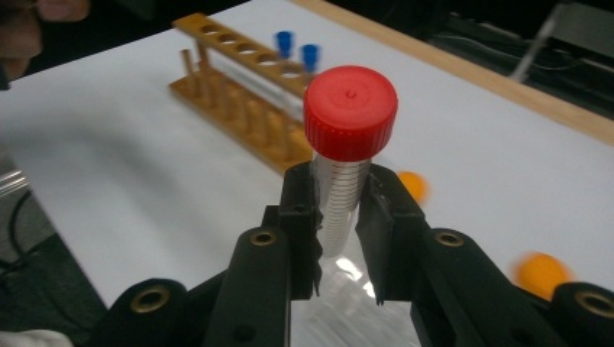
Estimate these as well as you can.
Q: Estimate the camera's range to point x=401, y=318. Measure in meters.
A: 0.229 m
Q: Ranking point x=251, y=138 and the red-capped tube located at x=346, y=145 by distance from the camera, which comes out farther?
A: Point x=251, y=138
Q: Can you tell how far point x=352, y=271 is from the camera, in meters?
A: 0.255 m
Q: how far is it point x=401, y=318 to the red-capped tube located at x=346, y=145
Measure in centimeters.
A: 21.3 cm
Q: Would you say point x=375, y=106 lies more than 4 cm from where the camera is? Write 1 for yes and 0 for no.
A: 1
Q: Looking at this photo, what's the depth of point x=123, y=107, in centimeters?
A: 38.5 cm
